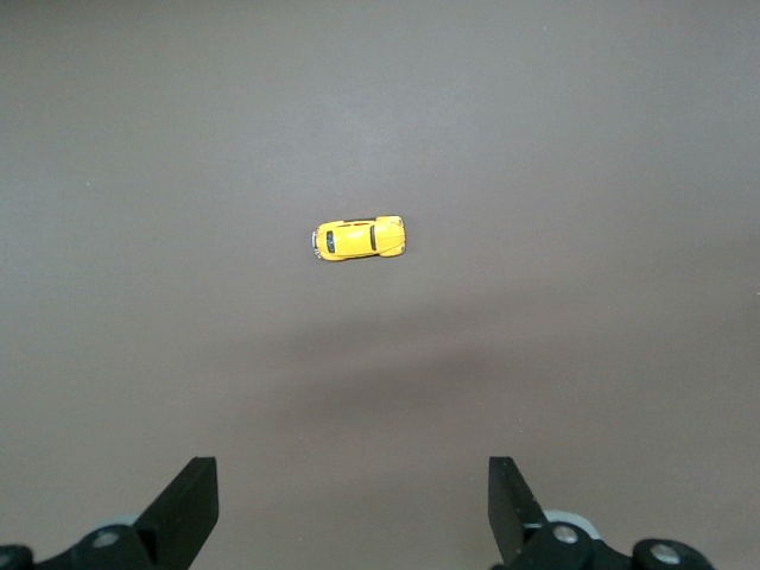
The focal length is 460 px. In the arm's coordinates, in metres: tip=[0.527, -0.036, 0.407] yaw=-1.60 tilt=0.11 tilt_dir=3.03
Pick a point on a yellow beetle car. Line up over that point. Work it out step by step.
Yellow beetle car: at (341, 240)
Going straight down, the gripper lands at: (378, 275)
Gap right in the image ~ -0.041 m
Gap up in the image ~ 0.048 m
Image right, in the arm's axes = (cos(yaw), sin(yaw)) = (cos(-1.60), sin(-1.60)) = (-0.029, -1.000)
Image up, in the arm's axes = (-sin(yaw), cos(yaw)) = (1.000, -0.029)
Move = gap right * image right + gap up * image up = -0.041 * (-0.029, -1.000) + 0.048 * (1.000, -0.029) = (0.049, 0.040) m
Goal = tip + move = (0.527, -0.036) + (0.049, 0.040) = (0.576, 0.004) m
Length of the move = sqrt(0.049**2 + 0.040**2) = 0.063 m
Already lined up (within 0.02 m)? 0.063 >= 0.02, so no
